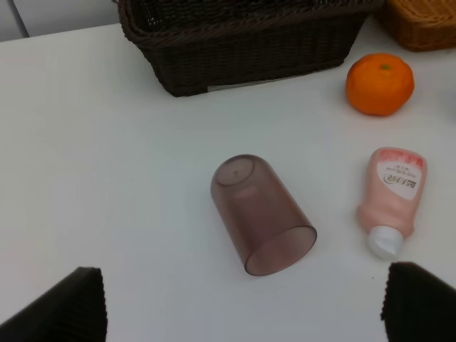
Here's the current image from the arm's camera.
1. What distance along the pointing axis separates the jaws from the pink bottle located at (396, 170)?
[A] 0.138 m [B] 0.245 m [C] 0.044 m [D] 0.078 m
[B] 0.245 m
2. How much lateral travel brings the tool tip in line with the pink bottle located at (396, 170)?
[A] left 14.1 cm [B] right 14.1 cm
[B] right 14.1 cm
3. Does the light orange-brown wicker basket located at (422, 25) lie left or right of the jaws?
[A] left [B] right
[B] right
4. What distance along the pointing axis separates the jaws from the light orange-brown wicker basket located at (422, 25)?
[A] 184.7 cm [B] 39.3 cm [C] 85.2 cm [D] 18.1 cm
[B] 39.3 cm
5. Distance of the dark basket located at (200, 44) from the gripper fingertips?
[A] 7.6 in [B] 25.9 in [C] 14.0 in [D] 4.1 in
[C] 14.0 in
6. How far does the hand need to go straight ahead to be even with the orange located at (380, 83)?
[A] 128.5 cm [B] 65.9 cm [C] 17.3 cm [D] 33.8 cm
[D] 33.8 cm
